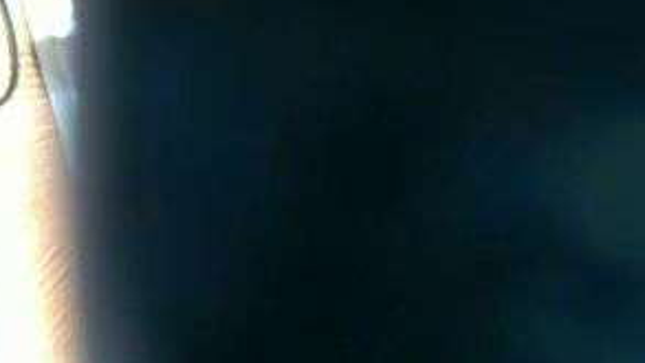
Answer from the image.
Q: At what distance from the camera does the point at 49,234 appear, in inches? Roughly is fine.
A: 25 inches
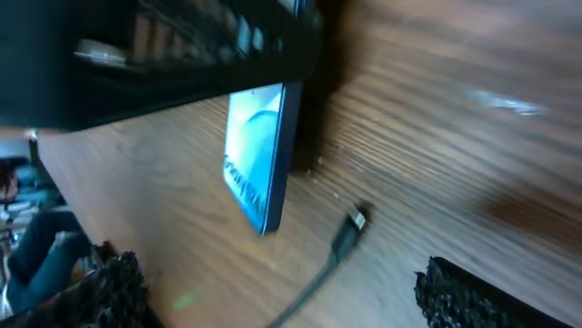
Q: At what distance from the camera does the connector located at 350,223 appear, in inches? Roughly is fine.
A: 6 inches
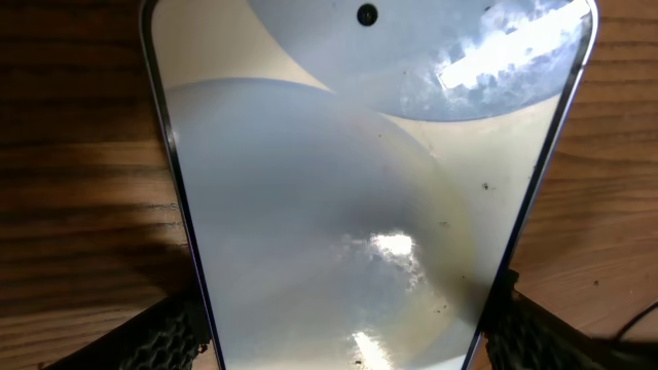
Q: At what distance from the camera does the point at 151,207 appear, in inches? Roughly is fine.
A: 3 inches
